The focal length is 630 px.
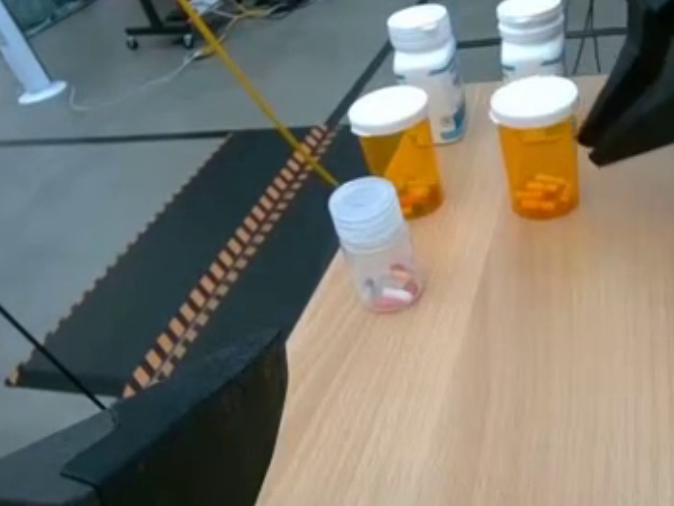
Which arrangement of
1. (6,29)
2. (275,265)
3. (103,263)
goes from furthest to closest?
1. (6,29)
2. (103,263)
3. (275,265)

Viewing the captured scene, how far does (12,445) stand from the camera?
5.902 feet

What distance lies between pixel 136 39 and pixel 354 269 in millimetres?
4549

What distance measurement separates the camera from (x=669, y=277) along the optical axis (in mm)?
273

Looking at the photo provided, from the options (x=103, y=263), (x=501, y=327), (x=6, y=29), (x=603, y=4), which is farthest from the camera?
(x=6, y=29)

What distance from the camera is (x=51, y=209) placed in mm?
2818

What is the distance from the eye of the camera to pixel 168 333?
1945 mm

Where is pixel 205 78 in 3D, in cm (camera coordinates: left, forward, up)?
(70.0, 356.9, 95.4)

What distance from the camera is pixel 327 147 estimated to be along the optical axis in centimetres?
253.6

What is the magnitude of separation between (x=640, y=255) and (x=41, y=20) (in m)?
5.286

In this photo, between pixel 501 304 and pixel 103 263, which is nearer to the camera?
pixel 501 304

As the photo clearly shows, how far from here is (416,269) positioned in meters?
0.306

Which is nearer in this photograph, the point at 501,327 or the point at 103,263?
the point at 501,327

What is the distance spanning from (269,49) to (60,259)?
178.8 cm

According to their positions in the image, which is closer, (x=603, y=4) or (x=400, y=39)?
(x=400, y=39)

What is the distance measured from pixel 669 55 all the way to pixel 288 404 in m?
0.238

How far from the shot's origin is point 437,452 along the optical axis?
0.791 feet

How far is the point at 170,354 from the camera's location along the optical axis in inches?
73.32

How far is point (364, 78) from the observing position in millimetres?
2992

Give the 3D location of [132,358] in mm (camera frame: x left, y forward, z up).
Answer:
(576, 1901, -303)

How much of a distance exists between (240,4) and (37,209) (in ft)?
7.085

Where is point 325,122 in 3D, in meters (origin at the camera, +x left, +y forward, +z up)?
(0.040, 2.722, 0.557)

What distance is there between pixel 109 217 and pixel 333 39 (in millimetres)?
1638
